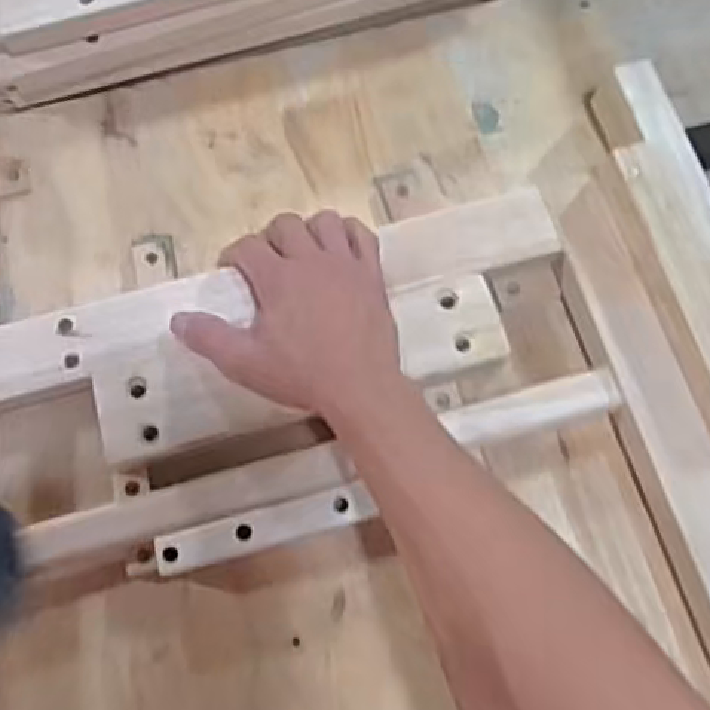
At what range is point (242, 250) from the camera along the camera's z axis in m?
0.536

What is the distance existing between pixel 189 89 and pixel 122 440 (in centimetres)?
27.2

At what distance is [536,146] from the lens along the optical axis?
24.63 inches

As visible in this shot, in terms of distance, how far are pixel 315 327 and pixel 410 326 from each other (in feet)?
0.281

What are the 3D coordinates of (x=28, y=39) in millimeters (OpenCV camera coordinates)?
(-220, -213, 544)

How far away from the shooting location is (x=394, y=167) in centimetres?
61.8

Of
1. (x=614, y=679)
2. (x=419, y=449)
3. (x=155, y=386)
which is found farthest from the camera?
(x=155, y=386)

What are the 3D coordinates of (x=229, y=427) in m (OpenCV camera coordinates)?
(-0.077, 0.041, 0.528)

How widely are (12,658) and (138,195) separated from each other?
30.6 centimetres

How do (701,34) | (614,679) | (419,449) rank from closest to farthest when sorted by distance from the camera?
(614,679), (419,449), (701,34)

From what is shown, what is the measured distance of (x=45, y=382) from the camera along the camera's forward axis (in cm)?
53.0

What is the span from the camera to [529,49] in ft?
2.121

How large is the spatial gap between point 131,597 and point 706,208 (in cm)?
42.9

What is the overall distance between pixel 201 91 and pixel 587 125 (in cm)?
28.7

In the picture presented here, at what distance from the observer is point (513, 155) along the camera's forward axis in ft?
2.050

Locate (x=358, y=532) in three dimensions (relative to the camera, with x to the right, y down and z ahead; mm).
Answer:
(1, 106, 552)

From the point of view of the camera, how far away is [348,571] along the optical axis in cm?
55.0

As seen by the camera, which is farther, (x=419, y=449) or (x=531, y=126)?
(x=531, y=126)

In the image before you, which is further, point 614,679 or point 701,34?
point 701,34

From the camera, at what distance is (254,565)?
0.543 m

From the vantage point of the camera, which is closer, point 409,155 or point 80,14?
point 80,14

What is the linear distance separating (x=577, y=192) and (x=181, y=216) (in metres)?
0.273

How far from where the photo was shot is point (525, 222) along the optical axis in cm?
56.5
